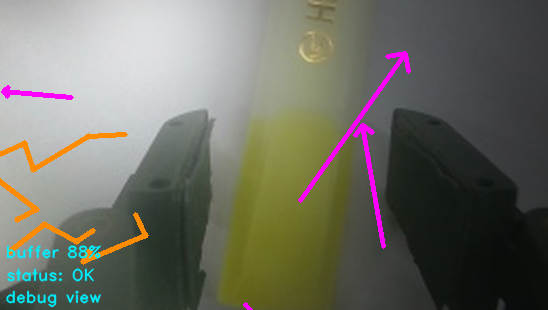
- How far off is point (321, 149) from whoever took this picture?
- Seen from the camera, point (321, 149) lies at a depth of 0.084m.
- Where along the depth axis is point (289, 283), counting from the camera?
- The depth of point (289, 283) is 0.081m.
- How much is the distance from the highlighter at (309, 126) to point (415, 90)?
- The actual distance between the highlighter at (309, 126) and point (415, 90) is close to 0.044m.
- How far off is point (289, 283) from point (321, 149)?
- As the crow flies, point (321, 149) to point (289, 283) is 0.024m.
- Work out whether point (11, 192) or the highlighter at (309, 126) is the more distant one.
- Checking point (11, 192) against the highlighter at (309, 126), the farther from the camera turns out to be point (11, 192).
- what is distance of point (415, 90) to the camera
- The camera is separated from point (415, 90) by 0.116m.
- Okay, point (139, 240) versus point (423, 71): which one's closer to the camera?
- Between point (139, 240) and point (423, 71), the one more in the foreground is point (139, 240).
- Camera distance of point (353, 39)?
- Point (353, 39) lies at roughly 0.101m from the camera.
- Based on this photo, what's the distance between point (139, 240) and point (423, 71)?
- The segment joining point (139, 240) and point (423, 71) has a length of 0.082m.
